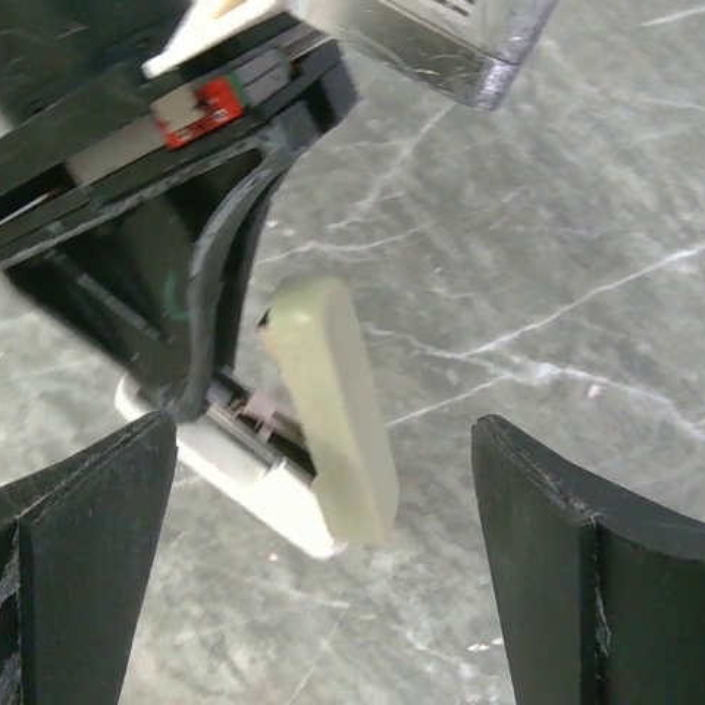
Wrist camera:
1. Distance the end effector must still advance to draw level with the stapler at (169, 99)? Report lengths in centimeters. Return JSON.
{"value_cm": 3.4}
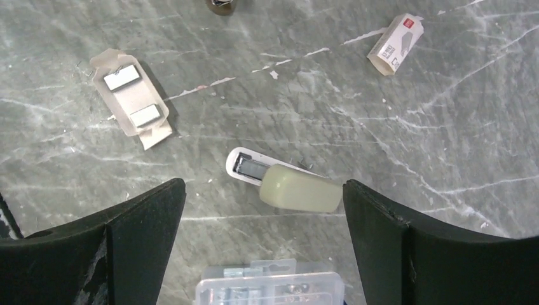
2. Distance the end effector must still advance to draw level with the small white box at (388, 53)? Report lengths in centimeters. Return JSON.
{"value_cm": 16.4}
